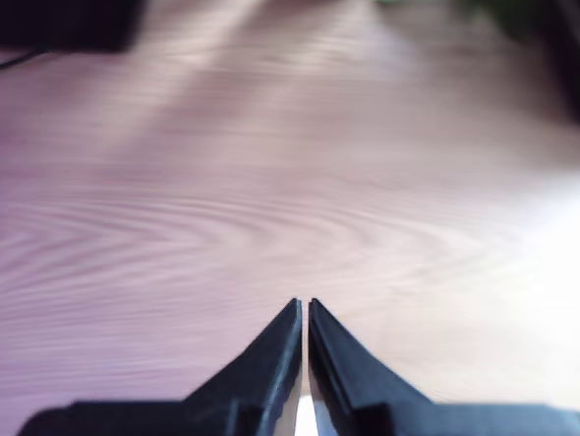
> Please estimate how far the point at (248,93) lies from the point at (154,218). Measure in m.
0.112 m
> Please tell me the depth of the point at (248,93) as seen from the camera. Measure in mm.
321 mm
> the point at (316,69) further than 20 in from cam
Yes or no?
no
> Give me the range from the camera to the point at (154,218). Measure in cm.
28.2 cm
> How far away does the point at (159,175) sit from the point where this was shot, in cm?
29.6 cm
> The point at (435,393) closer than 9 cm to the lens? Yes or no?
no
